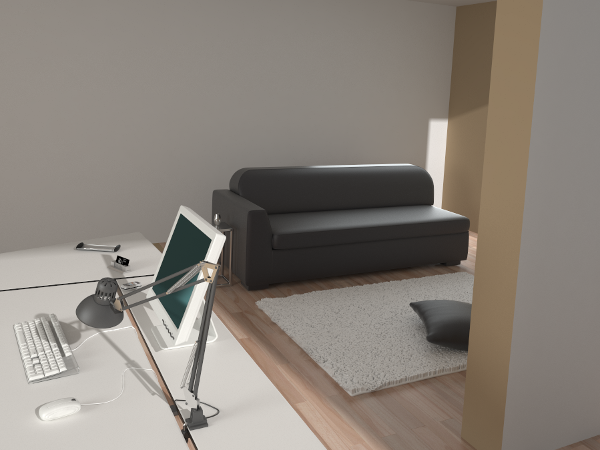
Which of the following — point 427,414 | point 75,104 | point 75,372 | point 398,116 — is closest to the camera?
point 75,372

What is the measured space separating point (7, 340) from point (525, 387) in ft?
6.84

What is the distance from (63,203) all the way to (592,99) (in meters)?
4.55

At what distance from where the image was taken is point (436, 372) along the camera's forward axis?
345 centimetres

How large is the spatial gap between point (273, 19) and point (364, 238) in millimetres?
2521

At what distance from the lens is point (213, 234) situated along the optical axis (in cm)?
193

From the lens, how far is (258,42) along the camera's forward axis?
5.84 m

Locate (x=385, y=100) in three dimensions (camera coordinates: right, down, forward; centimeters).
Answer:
(98, -143, 664)

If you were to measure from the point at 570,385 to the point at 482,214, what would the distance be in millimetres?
900

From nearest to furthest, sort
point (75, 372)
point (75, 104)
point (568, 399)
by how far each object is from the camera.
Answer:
point (75, 372), point (568, 399), point (75, 104)

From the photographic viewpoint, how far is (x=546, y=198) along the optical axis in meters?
2.44

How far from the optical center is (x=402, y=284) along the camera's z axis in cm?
486

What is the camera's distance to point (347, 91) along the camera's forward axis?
6.40 m

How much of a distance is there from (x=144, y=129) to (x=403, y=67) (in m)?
3.03

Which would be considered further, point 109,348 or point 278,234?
point 278,234

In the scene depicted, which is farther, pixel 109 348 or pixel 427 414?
pixel 427 414

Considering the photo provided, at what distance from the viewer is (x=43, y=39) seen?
16.5 ft

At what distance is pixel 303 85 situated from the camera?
6.16 meters

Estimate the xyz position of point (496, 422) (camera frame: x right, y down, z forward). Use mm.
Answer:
(860, 860, 2659)

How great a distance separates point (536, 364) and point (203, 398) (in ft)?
5.15

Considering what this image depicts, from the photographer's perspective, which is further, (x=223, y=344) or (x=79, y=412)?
(x=223, y=344)

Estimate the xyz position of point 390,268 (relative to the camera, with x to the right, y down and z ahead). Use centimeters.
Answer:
(79, 37, 517)

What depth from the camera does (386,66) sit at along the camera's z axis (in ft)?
21.5
